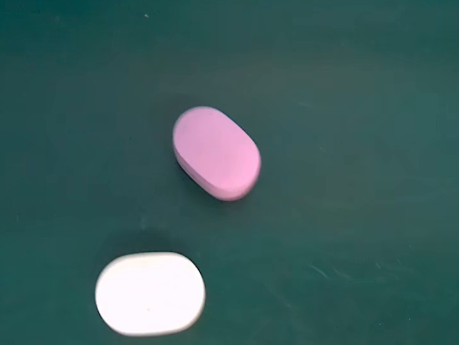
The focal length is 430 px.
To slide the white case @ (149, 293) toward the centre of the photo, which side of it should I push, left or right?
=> left
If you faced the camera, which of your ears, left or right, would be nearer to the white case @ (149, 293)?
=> right
